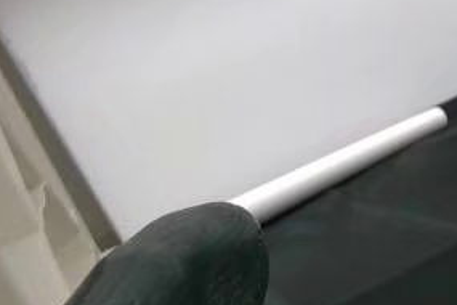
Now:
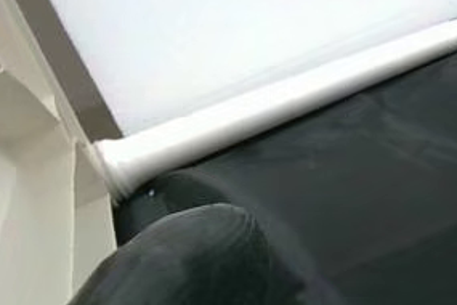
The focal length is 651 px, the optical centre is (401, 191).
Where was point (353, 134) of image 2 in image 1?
[326, 219]
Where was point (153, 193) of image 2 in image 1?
hidden
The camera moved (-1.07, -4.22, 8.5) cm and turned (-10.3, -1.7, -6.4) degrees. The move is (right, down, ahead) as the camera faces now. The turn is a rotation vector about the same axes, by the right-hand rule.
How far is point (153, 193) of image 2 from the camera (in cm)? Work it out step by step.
Same point in image 1: hidden, so can't triangulate
Estimated depth ~ 49.8 cm
